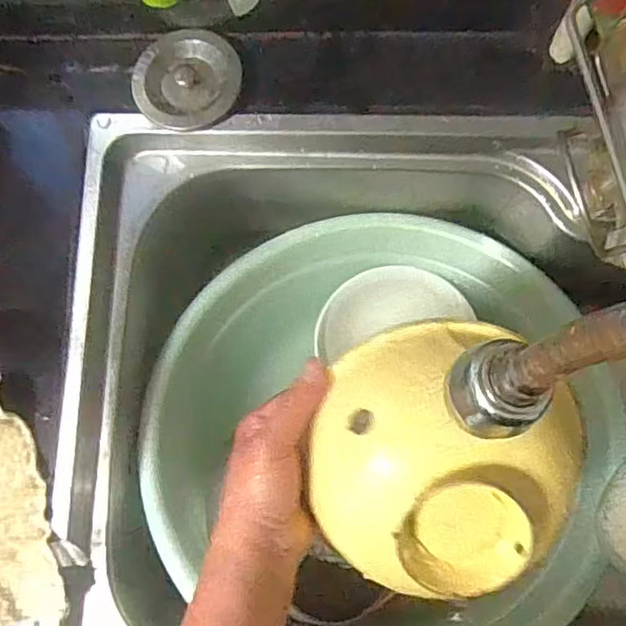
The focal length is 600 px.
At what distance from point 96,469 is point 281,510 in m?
0.183

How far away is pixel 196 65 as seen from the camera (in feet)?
1.493

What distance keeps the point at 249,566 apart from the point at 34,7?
443 mm

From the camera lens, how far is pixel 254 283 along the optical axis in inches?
21.31

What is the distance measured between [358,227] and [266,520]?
0.294 meters

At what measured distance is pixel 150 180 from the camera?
1.547 ft

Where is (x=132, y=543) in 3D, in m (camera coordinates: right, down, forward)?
(-0.138, 0.176, 0.458)

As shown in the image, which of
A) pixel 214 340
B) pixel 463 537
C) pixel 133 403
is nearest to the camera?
pixel 463 537

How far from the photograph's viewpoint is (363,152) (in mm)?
459

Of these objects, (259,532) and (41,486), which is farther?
(41,486)

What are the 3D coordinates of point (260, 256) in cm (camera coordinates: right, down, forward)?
(-4.6, -5.0, 53.1)

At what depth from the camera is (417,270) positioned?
0.572 metres

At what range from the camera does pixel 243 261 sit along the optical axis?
1.728ft

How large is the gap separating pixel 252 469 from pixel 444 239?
0.989 feet

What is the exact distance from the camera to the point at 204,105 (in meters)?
0.450

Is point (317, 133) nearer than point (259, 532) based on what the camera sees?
No

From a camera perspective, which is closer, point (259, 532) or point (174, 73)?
point (259, 532)

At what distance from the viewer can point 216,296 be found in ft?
1.722

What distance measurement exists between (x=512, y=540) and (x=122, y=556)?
0.291 metres

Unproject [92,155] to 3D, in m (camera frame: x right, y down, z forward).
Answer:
(-0.169, -0.120, 0.459)

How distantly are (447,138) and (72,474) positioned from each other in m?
0.371

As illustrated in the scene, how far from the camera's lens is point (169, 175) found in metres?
0.474

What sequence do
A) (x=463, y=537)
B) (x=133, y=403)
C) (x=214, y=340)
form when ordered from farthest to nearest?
(x=214, y=340)
(x=133, y=403)
(x=463, y=537)
